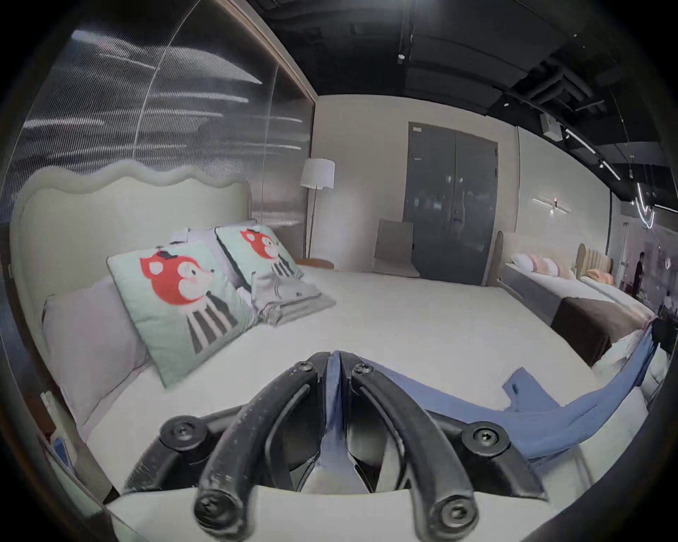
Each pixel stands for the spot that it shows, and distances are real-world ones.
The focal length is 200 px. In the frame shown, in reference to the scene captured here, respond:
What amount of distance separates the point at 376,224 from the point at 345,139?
1.324 m

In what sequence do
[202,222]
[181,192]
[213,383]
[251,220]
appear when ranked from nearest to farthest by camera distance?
1. [213,383]
2. [181,192]
3. [202,222]
4. [251,220]

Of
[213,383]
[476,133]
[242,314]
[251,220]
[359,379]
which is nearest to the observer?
[359,379]

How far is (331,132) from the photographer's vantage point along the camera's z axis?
2472mm

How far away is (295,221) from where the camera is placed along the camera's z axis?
245.4cm

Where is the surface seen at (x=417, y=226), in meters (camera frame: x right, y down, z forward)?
(1.096, -0.618, 2.642)

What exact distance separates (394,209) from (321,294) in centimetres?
213.7

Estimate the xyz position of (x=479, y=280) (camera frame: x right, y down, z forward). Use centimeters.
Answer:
(220.5, 15.8, 266.3)

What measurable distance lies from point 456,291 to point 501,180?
250.0 centimetres

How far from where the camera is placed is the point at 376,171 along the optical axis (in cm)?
252.7

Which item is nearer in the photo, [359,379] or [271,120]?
[359,379]

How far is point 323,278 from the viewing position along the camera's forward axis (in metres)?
1.187

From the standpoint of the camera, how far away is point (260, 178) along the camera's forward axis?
156.7cm

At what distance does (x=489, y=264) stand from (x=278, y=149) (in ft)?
10.721

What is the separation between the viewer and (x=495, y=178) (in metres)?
2.176

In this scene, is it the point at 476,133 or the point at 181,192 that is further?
the point at 476,133

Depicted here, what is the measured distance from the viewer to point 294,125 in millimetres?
1963

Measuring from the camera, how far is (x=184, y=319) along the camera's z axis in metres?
0.423

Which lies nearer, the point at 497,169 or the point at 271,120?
the point at 271,120

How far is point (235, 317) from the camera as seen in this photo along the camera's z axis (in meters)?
0.568

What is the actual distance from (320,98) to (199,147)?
2.493 meters

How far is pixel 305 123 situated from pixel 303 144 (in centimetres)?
32.5

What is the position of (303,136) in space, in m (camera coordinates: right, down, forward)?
(-0.475, -1.804, 2.273)
